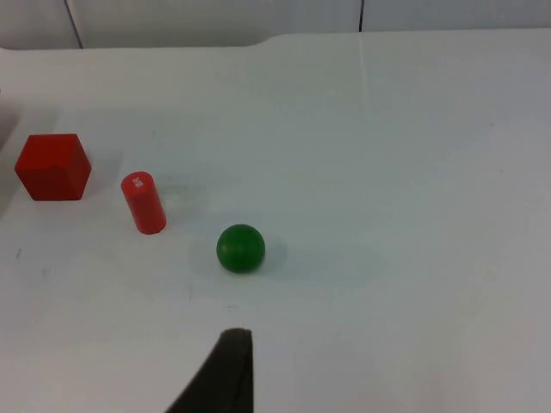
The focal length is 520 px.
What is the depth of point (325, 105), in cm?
63.4
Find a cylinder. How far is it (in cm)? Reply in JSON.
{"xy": [144, 202], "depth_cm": 47.6}
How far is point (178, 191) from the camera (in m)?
0.548
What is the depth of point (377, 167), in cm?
56.1
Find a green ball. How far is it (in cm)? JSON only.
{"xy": [240, 247], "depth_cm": 45.6}
